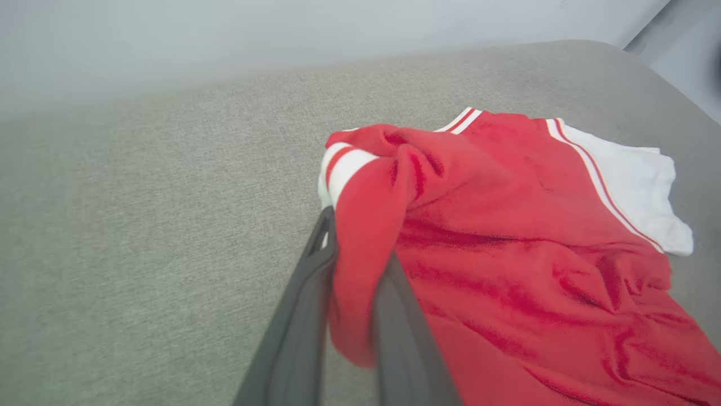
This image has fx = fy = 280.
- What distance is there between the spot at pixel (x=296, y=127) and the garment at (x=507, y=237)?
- Estimated: 19.1 cm.
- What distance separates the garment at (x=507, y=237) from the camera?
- It's 18.1 cm away.
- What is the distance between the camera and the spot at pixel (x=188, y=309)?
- Looks like 16.0 cm.
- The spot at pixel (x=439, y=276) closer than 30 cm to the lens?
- Yes
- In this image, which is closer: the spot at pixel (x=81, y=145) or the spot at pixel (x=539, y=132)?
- The spot at pixel (x=81, y=145) is closest.
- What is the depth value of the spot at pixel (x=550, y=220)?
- I'd estimate 19.2 cm.
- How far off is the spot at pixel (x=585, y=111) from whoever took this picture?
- It's 32.2 cm away.
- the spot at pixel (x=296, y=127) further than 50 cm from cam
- No
